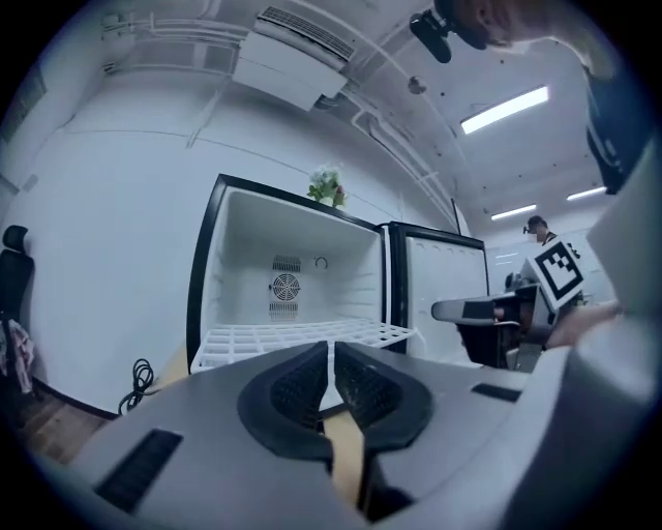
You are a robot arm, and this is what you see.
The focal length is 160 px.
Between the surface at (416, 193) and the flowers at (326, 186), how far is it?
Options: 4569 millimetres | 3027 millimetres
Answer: 3027 millimetres
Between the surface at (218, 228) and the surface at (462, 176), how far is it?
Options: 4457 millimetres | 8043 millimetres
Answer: 4457 millimetres
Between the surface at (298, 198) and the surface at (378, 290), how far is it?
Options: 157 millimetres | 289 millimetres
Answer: 289 millimetres
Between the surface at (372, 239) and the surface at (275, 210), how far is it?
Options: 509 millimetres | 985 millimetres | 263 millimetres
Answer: 263 millimetres
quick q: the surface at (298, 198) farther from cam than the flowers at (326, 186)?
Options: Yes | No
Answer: No
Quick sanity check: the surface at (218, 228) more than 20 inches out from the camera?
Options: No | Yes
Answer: No
